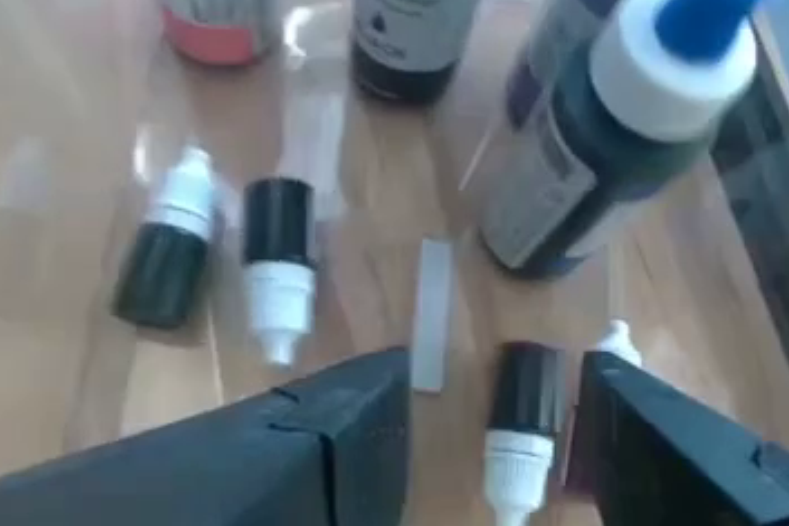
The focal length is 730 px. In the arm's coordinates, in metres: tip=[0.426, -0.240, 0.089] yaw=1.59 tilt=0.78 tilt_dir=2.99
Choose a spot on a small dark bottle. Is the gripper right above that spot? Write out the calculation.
Small dark bottle: pixel (517, 417)
Spot straight below the gripper: (423, 459)
Error right in the image ≈ 0.021 m
Error up in the image ≈ 0.009 m
Image right, in the arm's axes = (cos(yaw), sin(yaw)) = (cos(1.59), sin(1.59)) = (-0.019, 1.000)
Image up, in the arm's axes = (-sin(yaw), cos(yaw)) = (-1.000, -0.019)
Move = error right · image right + error up · image up = 0.021 · (-0.019, 1.000) + 0.009 · (-1.000, -0.019) = (-0.009, 0.021) m
New position = tip + move = (0.426, -0.240) + (-0.009, 0.021) = (0.417, -0.219) m
Length of the move = √((-0.009)² + 0.021²) = 0.023 m
Lined up (within 0.02 m)? 0.023 ≥ 0.02, so no
